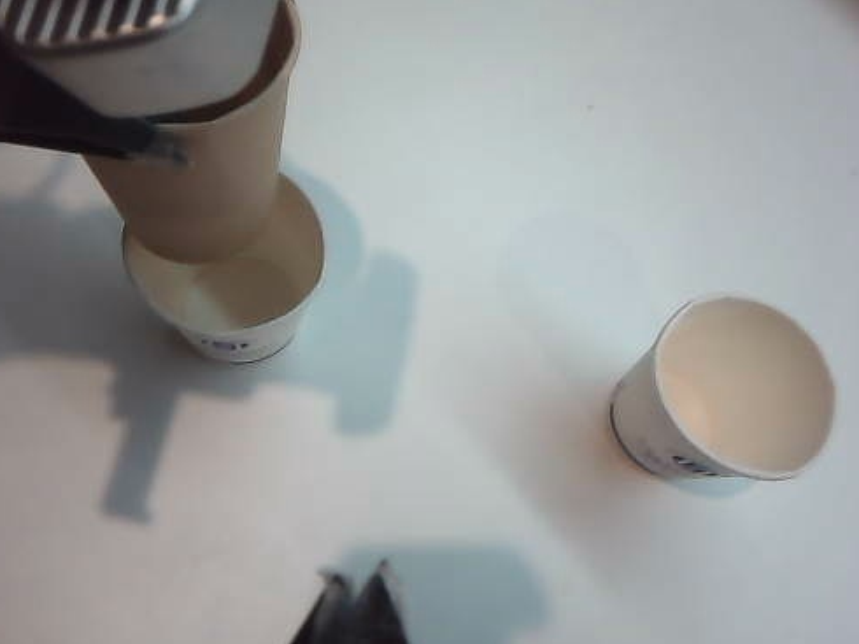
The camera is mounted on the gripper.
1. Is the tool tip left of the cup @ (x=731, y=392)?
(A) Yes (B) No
A
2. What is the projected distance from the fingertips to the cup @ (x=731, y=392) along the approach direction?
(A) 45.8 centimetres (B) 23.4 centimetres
B
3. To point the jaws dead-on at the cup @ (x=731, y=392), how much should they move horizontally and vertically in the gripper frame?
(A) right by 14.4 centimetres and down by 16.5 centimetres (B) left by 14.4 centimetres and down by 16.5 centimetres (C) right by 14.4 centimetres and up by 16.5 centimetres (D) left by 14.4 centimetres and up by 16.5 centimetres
A
